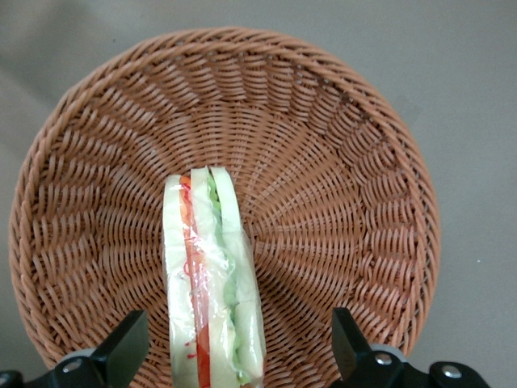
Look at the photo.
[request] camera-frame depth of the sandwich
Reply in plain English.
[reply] 17.3 centimetres, roughly.
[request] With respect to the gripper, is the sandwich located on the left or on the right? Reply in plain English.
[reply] Confirmed: left.
